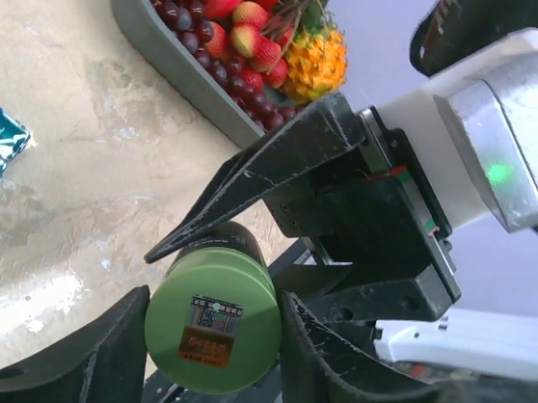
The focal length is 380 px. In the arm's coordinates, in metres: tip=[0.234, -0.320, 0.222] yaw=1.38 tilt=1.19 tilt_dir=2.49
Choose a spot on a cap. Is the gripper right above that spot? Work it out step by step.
Cap: pixel (213, 333)
Where the gripper would land: (19, 292)
Gap right in the image ≈ -0.012 m (measured parallel to the ground, though from here the point appears right of the landing spot)
Gap up in the image ≈ -0.012 m
Image right, in the arm's axes = (cos(yaw), sin(yaw)) = (cos(1.38), sin(1.38)) = (0.190, 0.982)
Image up, in the arm's axes = (-sin(yaw), cos(yaw)) = (-0.982, 0.190)
Move = gap right × image right + gap up × image up = -0.012 × (0.190, 0.982) + (-0.012) × (-0.982, 0.190) = (0.010, -0.014) m
Goal = tip + move = (0.234, -0.320) + (0.010, -0.014) = (0.244, -0.334) m
Distance to move = √(0.010² + (-0.014)²) = 0.017 m
Lined up (within 0.02 m)? 0.017 < 0.02, so yes
